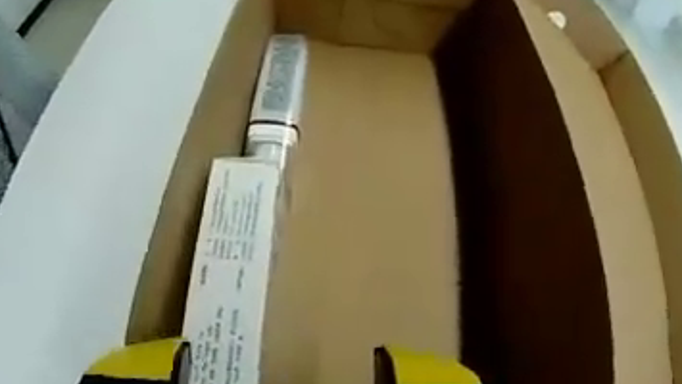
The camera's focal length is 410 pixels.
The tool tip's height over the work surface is 6 cm.
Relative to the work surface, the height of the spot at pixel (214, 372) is 7 cm.
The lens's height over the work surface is 20 cm.
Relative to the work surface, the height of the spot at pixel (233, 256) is 7 cm.
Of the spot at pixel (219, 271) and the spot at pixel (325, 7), the spot at pixel (325, 7) is lower.
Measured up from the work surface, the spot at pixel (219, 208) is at 7 cm.
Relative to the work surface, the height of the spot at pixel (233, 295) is 7 cm.
